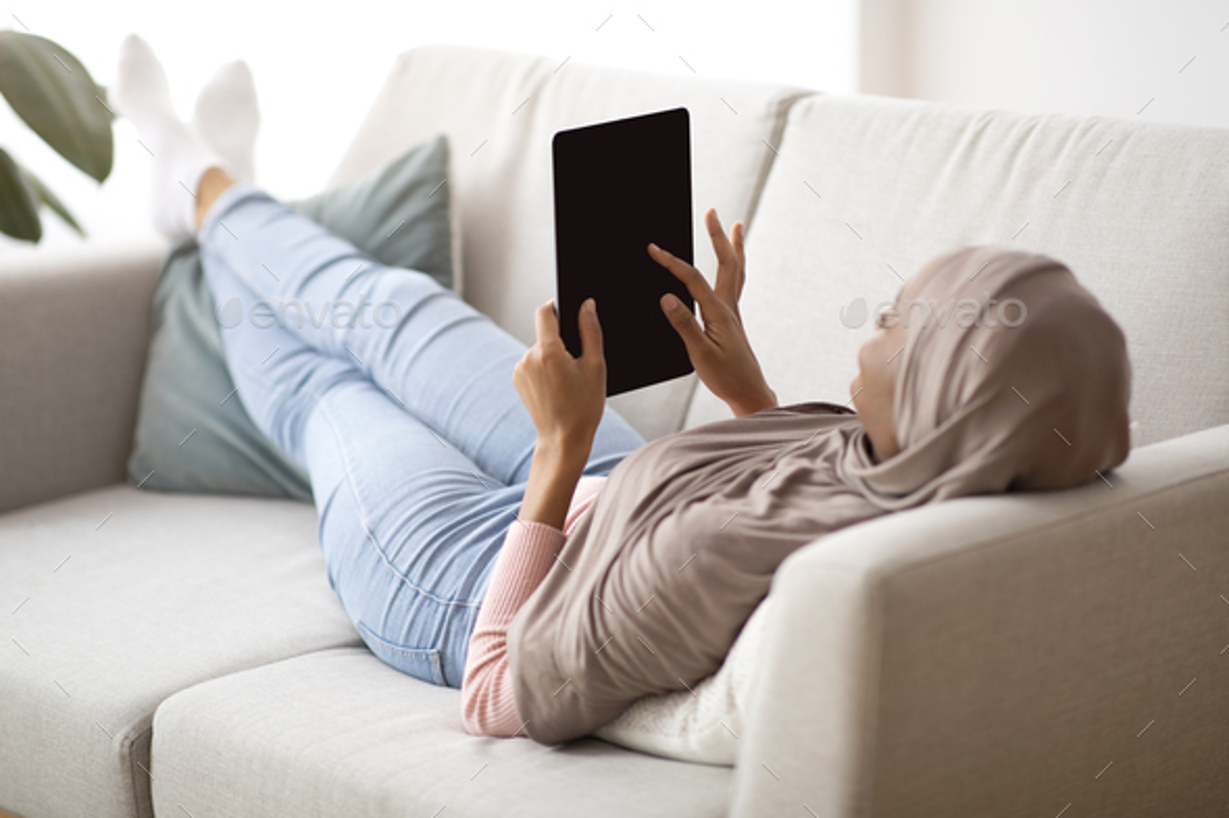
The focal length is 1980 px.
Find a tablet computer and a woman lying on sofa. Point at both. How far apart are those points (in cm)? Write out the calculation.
Tablet computer: at (617, 236), depth ≈ 175.6 cm
Woman lying on sofa: at (569, 488), depth ≈ 170.6 cm
Gap in the image plane ≈ 22.5 cm
Depth gap = 175.6 − 170.6 = 5.0 cm
Straight-line distance = √(gap in the image plane² + depth gap²) = √(22.5² + 5.0²) = 23.0 cm
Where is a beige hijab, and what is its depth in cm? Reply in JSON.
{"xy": [817, 483], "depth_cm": 155.9}
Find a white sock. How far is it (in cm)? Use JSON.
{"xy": [161, 138], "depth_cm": 260.7}
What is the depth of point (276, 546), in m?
2.153
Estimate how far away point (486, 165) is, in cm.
242.4
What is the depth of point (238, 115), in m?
2.711
